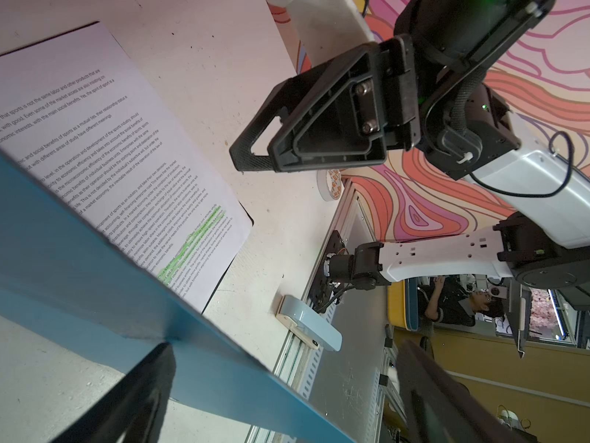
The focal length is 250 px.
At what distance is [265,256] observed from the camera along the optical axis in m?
0.45

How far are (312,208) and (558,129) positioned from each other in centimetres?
51.5

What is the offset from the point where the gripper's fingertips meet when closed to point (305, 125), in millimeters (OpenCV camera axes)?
(11, -99, 41)

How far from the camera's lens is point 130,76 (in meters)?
0.28

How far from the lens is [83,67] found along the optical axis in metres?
0.24

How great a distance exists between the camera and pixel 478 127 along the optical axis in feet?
0.75

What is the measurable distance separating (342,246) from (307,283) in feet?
0.58

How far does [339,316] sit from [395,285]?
39.5 centimetres

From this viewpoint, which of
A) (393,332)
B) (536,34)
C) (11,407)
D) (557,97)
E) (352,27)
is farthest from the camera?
(393,332)

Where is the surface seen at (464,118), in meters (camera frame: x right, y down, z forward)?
(0.147, -0.084, 0.223)

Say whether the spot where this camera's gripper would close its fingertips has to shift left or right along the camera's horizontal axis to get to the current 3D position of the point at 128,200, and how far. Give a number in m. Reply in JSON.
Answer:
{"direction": "left", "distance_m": 0.182}

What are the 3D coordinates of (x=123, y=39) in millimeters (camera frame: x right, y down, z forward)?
(-204, -202, 280)

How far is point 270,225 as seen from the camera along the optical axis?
46.4 cm

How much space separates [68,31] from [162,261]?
0.24 m

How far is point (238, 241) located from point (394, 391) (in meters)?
0.81

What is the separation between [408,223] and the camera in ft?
2.71

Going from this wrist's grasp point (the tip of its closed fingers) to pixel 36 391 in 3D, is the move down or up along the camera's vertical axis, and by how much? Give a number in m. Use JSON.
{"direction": "down", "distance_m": 0.084}

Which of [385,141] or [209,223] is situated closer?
[385,141]

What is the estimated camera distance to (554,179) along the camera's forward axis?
0.869 feet

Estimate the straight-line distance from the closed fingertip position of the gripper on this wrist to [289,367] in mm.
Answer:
429

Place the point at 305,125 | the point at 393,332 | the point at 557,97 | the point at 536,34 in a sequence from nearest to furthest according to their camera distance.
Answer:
the point at 305,125, the point at 536,34, the point at 557,97, the point at 393,332

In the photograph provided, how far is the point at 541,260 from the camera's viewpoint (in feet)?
1.12

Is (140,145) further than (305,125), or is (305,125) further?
(140,145)

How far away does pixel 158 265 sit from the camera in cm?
28.8

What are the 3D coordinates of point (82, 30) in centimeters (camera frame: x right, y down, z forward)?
(-22.7, -19.0, 24.7)

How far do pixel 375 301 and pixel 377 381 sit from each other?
228mm
